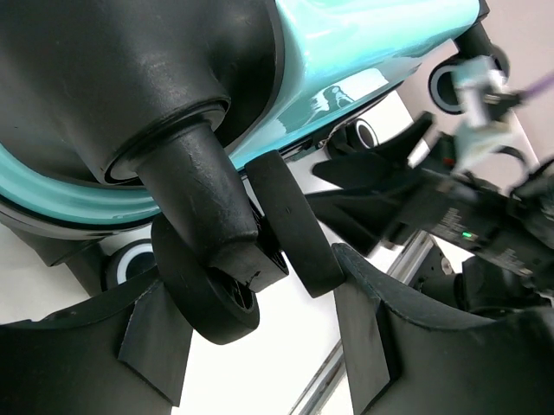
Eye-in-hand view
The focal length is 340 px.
Let me know the depth of the surface at (345, 133). [centimeters] Leave out the unit.
Answer: 48
How much distance separates the camera from the surface at (350, 151) (centimeters)? Leave out the unit.
Answer: 49
which one closer to camera, the surface at (528, 341) or the black twin caster wheel at (235, 260)?
Answer: surface at (528, 341)
How long would a straight line from the surface at (232, 30) to the black twin caster wheel at (235, 260) be (centimeters)? Leave out the unit.
Answer: 7
